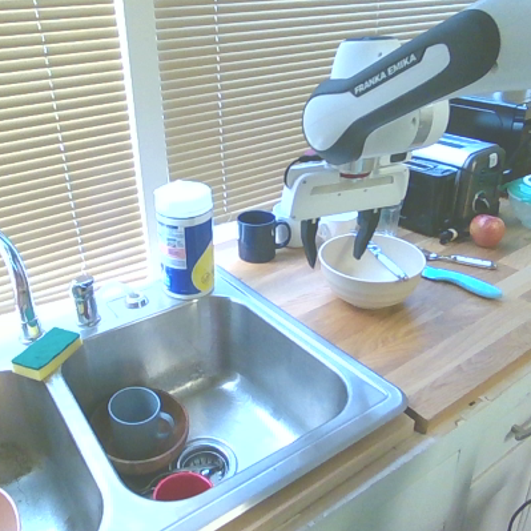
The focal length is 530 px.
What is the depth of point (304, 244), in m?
0.819
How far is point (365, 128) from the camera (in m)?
0.546
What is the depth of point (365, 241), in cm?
83.4
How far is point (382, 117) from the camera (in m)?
0.523
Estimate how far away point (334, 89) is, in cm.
57.2
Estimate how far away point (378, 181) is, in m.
0.779
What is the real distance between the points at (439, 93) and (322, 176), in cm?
28.0
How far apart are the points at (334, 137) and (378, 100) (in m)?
0.070
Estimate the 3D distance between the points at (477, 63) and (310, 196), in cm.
33.8
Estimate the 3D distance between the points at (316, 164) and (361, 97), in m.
0.212
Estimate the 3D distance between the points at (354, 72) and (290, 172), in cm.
15.6
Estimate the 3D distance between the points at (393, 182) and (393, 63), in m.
0.318
